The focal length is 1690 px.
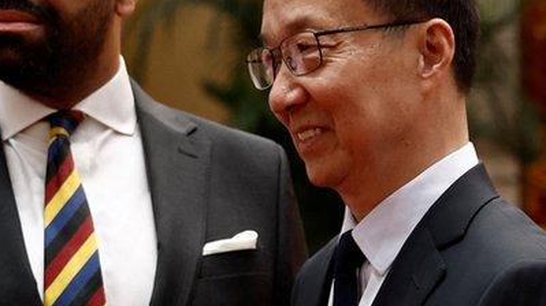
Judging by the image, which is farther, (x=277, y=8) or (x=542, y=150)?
(x=542, y=150)

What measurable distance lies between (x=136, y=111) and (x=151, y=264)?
0.81ft

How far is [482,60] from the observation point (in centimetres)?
775

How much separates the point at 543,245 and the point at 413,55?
0.78 feet

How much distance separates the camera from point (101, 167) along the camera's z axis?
2.21 m

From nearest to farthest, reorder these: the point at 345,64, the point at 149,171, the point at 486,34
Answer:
1. the point at 345,64
2. the point at 149,171
3. the point at 486,34

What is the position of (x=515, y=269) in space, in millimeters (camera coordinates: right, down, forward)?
(209, 101, 1476)

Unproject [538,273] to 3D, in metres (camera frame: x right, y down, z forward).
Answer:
(0.23, 0.10, 1.46)

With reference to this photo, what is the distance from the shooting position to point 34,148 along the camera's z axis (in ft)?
7.21

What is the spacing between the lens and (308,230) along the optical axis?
7496 mm

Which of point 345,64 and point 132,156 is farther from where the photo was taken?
point 132,156

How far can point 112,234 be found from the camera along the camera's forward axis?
216 cm

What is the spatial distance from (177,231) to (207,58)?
690cm

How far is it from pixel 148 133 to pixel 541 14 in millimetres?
6225

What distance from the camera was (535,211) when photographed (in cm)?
830

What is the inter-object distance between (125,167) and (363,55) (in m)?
0.67

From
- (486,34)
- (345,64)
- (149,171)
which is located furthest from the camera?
(486,34)

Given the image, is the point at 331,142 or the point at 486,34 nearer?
the point at 331,142

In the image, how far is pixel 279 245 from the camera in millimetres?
2243

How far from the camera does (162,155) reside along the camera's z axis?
223 cm

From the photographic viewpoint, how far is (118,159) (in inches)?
87.7

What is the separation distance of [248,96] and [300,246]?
5.24m

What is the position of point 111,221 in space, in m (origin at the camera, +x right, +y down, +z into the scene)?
(-0.21, 0.09, 2.17)
